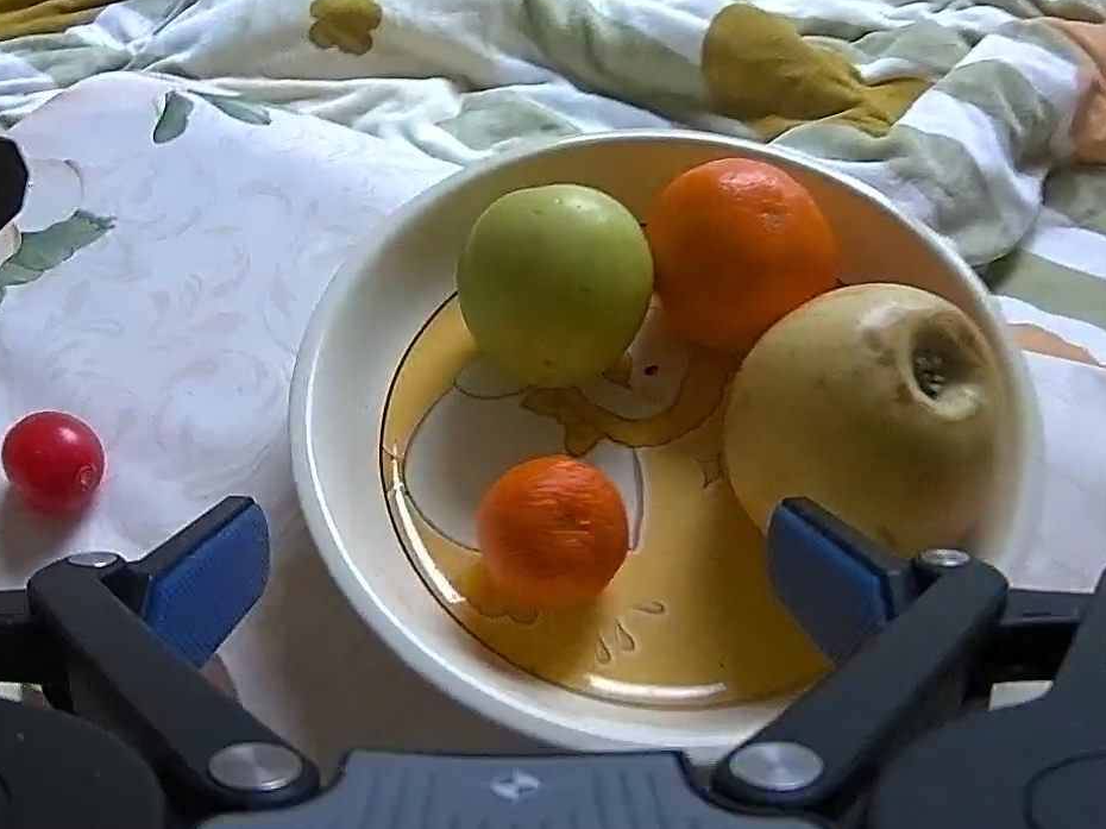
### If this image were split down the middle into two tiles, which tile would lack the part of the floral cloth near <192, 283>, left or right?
Right.

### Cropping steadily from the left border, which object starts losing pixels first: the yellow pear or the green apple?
The green apple.

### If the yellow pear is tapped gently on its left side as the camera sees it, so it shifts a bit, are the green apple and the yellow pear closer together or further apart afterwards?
Further apart.

